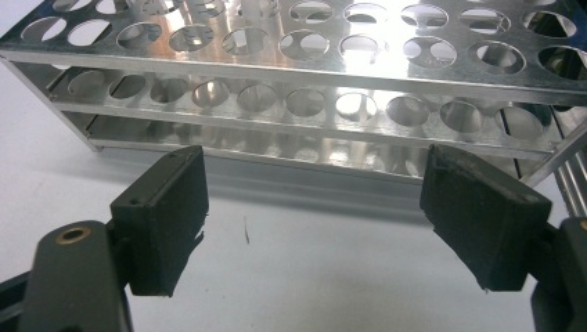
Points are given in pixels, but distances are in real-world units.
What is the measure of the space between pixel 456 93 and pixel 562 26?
0.205 ft

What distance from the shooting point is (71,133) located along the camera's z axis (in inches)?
7.74

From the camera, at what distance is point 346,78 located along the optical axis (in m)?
0.107

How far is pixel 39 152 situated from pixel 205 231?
12.9 cm

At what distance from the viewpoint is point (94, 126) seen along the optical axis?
0.585 ft

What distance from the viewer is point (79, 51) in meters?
0.122

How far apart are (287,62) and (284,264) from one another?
0.090 meters

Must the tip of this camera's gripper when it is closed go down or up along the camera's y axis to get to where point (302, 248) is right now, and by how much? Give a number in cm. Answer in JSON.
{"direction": "down", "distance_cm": 3.3}

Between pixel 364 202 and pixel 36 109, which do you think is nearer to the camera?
pixel 364 202

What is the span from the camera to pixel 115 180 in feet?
0.568

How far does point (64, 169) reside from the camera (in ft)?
0.592

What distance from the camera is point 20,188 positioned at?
0.571 feet

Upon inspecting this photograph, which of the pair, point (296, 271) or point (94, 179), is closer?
point (296, 271)

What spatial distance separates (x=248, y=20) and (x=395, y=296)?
0.135 meters

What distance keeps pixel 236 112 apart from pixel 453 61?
0.293 ft

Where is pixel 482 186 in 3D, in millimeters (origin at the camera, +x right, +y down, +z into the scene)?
(47, 5, 74)

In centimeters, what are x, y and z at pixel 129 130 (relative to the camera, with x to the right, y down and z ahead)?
(-9.7, -2.1, 17.8)

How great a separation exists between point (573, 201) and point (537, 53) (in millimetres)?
90

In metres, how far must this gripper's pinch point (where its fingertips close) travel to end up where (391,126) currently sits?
0.044

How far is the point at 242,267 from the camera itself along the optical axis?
142mm

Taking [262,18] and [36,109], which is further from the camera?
[36,109]

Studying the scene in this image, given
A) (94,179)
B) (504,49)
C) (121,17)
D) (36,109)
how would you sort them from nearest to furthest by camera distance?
(504,49) < (121,17) < (94,179) < (36,109)

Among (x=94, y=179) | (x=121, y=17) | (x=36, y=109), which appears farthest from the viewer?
(x=36, y=109)

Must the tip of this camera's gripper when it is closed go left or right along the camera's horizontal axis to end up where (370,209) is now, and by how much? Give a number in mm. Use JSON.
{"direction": "right", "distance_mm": 31}

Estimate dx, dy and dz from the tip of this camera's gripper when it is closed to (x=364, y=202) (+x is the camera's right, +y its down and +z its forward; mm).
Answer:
(29, 13, 45)

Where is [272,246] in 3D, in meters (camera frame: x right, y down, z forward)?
(-0.010, 0.039, 0.146)

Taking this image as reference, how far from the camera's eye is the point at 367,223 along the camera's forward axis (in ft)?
0.495
